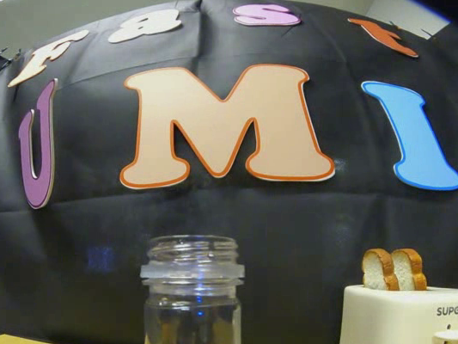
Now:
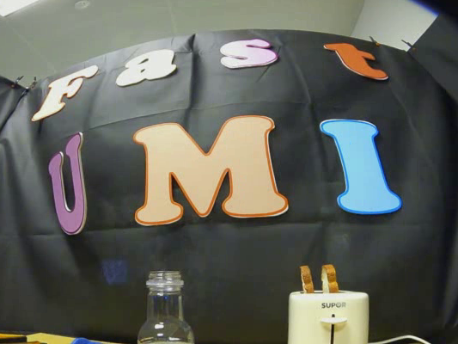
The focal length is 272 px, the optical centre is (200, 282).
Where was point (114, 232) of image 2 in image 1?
[93, 202]
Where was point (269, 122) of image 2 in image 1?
[302, 73]
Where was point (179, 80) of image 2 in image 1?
[184, 33]
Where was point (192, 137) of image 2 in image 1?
[202, 81]
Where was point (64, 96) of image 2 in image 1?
[47, 59]
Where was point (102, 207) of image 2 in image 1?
[77, 171]
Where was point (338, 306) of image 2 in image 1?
[457, 313]
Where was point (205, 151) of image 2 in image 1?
[221, 97]
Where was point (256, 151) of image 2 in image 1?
[289, 102]
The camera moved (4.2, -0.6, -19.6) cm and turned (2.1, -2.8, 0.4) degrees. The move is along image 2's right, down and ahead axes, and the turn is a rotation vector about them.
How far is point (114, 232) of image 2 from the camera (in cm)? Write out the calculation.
Same point in image 1: (93, 202)
Lens distortion: too large to triangulate
Depth ≈ 68.2 cm
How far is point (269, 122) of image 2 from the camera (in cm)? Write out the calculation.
Same point in image 1: (302, 73)
Lens distortion: too large to triangulate
Depth ≈ 56.5 cm
